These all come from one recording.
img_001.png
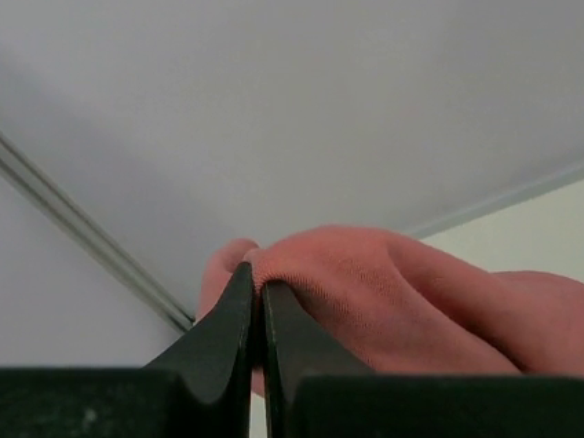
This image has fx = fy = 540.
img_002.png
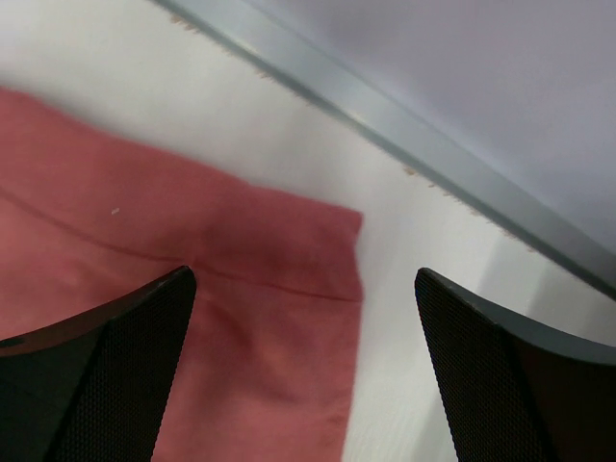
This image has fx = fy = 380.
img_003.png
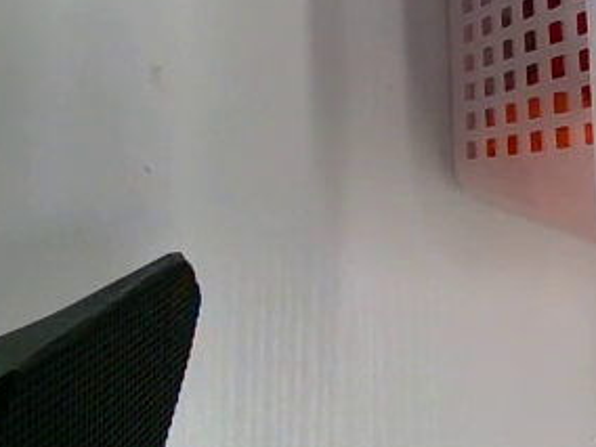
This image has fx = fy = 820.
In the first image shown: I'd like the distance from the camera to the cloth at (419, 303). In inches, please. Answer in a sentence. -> It's roughly 5.5 in from the lens.
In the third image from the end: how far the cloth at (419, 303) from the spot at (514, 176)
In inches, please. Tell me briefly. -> 28.2 in or so.
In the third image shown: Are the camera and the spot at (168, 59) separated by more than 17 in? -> no
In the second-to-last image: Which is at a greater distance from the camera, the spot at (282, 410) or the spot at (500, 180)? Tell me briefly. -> The spot at (500, 180).
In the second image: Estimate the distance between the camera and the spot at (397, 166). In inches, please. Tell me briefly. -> 7.9 in.
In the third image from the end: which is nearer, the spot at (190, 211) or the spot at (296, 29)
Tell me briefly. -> Closer: the spot at (296, 29)
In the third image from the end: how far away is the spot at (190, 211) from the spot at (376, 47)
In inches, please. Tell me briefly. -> About 13.5 in apart.
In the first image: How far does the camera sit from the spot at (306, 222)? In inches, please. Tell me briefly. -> Maybe 32.0 in.
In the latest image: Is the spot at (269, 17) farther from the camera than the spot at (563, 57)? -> yes
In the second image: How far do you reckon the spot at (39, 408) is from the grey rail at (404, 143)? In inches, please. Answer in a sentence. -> It's about 7.7 in.
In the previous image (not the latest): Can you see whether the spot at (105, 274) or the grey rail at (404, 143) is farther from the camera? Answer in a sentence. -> The farther one is the grey rail at (404, 143).
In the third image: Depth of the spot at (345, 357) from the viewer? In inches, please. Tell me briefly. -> Approximately 11.2 in.
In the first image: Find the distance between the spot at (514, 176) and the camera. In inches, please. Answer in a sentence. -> It's 31.1 in away.
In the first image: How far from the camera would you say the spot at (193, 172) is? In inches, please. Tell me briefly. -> Somewhere near 28.7 in.
